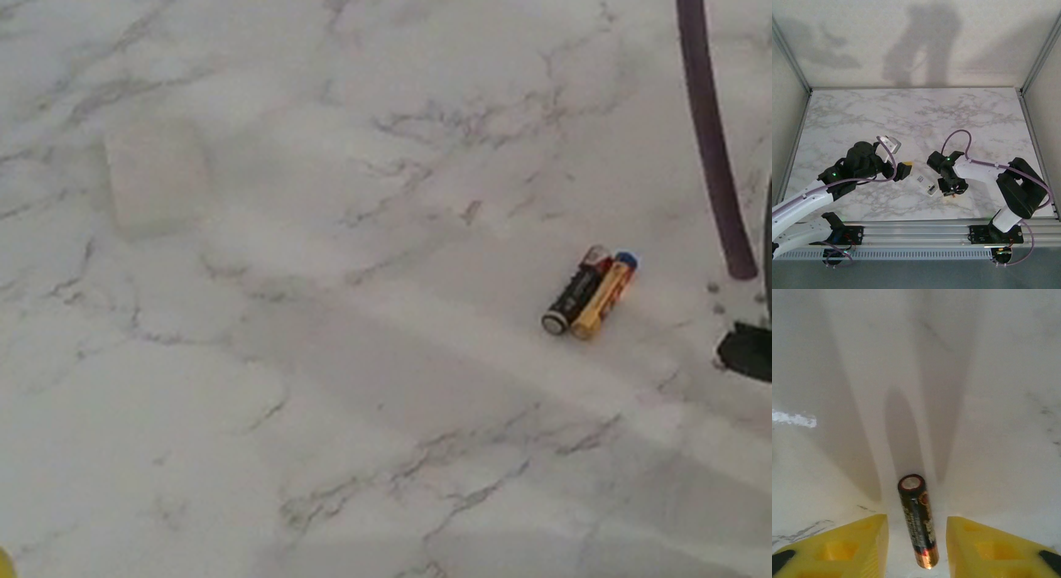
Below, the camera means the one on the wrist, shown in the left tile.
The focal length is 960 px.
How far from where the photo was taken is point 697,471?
1.093 feet

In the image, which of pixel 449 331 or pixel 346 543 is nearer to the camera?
pixel 346 543

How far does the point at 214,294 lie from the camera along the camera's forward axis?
36.8 centimetres

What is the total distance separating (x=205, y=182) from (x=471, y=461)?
0.158 metres

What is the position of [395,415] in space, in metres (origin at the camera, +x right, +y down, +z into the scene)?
(0.004, 0.045, 0.341)

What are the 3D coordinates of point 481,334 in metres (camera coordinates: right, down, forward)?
(0.037, 0.017, 0.363)

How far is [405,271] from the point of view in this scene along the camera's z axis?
378 millimetres

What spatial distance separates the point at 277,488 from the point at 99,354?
0.271ft

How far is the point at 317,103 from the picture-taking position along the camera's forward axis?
427mm

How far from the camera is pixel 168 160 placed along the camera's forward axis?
40.2cm

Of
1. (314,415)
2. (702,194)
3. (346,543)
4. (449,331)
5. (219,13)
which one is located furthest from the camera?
(219,13)

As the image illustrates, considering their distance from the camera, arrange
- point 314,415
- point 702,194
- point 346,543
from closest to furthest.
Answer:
1. point 346,543
2. point 314,415
3. point 702,194

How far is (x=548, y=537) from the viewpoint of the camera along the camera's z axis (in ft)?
1.041

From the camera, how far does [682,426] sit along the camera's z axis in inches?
13.50

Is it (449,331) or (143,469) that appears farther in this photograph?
(449,331)

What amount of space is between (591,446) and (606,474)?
11 millimetres

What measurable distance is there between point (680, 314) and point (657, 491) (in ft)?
0.255

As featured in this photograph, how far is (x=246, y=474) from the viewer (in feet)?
1.074

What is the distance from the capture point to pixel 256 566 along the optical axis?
1.015ft

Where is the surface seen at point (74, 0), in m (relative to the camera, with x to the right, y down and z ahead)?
(-0.140, -0.131, 0.456)

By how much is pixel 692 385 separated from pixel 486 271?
0.092 m

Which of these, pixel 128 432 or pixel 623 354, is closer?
pixel 128 432

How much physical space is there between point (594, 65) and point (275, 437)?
240mm
